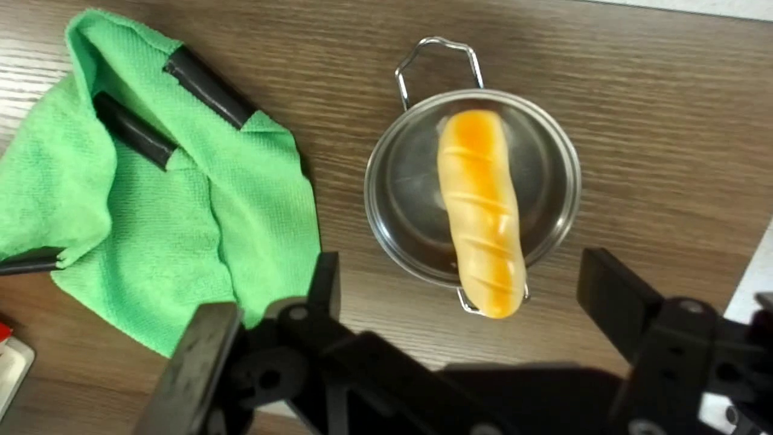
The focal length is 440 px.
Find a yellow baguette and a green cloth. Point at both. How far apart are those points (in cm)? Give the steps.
Yellow baguette: at (480, 199), depth ≈ 20.0 cm
Green cloth: at (265, 199), depth ≈ 25.0 cm
Gap across the image ≈ 11.1 cm
Depth gap = 25.0 − 20.0 = 5.0 cm
Straight-line distance = √(gap across the image² + depth gap²) = √(11.1² + 5.0²) = 12.2 cm
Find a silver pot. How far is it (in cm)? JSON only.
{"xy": [408, 187], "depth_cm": 24.3}
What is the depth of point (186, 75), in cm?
22.2
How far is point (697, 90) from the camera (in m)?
0.209
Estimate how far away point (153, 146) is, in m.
0.245
